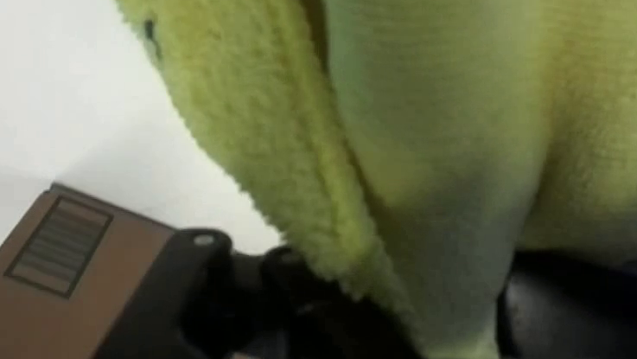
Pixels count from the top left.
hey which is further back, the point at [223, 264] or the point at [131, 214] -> The point at [131, 214]
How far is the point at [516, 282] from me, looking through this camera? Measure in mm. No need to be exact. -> 120 mm
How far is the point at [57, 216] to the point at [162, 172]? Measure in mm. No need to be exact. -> 71 mm
